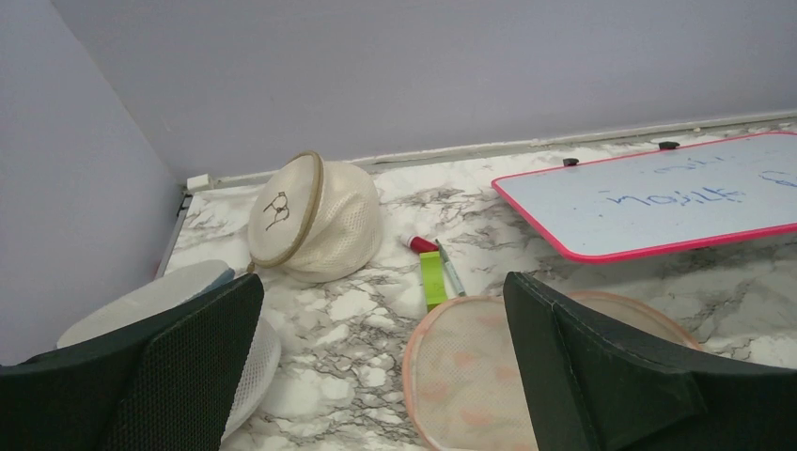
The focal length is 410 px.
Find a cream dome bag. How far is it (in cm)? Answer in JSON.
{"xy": [314, 216], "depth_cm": 45.9}
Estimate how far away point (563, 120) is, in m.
0.667
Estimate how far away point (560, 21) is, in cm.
54.6
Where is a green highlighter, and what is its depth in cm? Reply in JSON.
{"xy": [429, 257], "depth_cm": 51.4}
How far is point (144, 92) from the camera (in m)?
0.580
